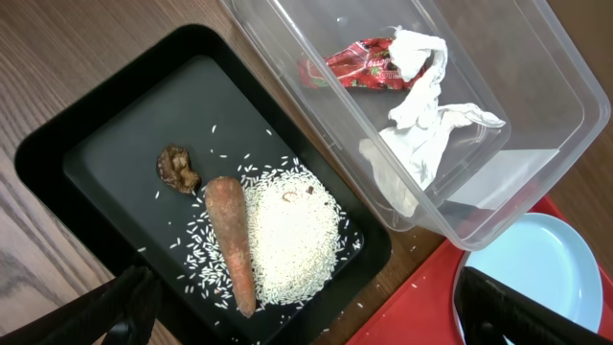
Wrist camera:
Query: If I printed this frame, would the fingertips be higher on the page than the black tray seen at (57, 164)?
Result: No.
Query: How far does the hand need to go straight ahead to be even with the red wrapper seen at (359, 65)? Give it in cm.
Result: I'd say 25.0 centimetres.
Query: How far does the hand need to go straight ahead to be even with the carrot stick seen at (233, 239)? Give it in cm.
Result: I'd say 14.1 centimetres.
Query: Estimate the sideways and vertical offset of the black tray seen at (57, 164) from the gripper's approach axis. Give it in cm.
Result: You'd move 21.2 centimetres left and 3.6 centimetres down.
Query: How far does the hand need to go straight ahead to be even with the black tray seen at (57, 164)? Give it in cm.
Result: I'd say 16.7 centimetres.
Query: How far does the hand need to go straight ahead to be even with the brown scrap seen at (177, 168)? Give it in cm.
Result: I'd say 16.8 centimetres.
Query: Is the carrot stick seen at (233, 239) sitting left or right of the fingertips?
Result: I'd say left.
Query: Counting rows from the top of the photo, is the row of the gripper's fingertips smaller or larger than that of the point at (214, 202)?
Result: The row number is larger for the gripper's fingertips.
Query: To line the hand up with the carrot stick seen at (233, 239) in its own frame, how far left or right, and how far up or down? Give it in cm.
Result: Shift 6.2 centimetres left and 9.3 centimetres down.
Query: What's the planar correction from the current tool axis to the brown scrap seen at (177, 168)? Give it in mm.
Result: It's 110 millimetres left and 40 millimetres down.
